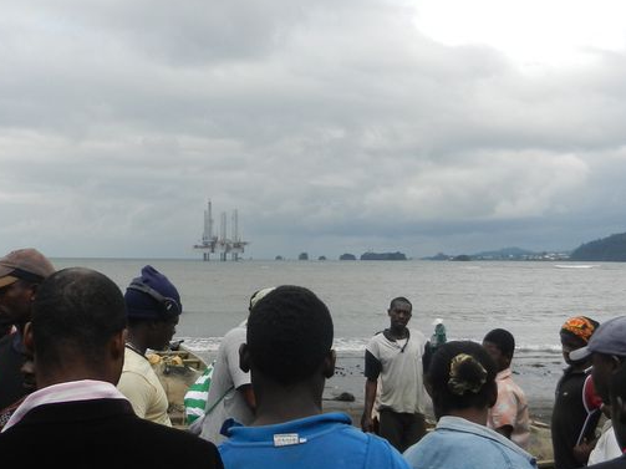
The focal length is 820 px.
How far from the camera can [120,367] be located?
2.27 metres

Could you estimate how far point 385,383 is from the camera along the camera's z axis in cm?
944

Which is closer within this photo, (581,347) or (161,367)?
(581,347)

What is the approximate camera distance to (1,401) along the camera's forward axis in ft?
13.0

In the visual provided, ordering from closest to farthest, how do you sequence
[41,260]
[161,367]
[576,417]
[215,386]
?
[215,386] < [41,260] < [576,417] < [161,367]

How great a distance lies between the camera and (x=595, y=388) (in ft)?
15.4

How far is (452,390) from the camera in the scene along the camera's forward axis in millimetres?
3123

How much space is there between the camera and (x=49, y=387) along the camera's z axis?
6.79ft

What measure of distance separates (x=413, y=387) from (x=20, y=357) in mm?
6079

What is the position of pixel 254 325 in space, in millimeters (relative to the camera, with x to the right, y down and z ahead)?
(-170, 261, 2340)

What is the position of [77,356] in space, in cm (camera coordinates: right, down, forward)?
(-63, 33, 214)

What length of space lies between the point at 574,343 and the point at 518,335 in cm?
3555

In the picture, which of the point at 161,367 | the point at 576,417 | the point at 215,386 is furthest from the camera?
the point at 161,367

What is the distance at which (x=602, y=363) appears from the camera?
433 cm

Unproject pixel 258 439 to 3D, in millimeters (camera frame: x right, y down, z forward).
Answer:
(-154, 568, 2258)

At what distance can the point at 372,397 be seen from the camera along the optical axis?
378 inches

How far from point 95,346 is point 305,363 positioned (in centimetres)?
59

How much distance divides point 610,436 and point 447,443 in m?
1.49

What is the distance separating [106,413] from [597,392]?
3.27m

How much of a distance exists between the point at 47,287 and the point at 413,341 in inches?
298

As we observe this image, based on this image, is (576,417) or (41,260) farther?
(576,417)

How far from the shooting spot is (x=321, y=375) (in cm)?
241

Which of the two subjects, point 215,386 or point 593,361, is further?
point 593,361
